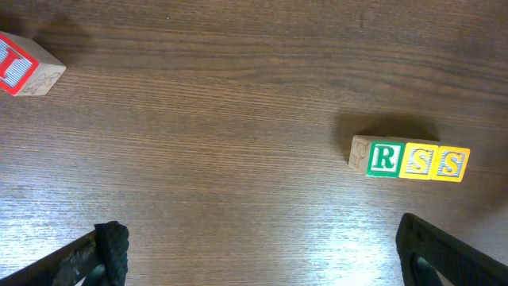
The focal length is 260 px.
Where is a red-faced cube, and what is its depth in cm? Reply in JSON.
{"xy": [32, 70], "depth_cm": 16.8}
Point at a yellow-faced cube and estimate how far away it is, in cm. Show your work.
Pixel: (421, 154)
Edge pixels: (415, 178), (422, 144)
Span in pixels = √((422 − 415)² + (178 − 144)²) = 35 px
Physical span ≈ 2.9 cm
Distance = focal length × physical span ÷ span in pixels = 260 × 2.9 ÷ 35 = 21.5 cm
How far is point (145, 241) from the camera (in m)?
0.233
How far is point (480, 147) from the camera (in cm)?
25.3
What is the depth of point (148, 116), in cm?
21.1
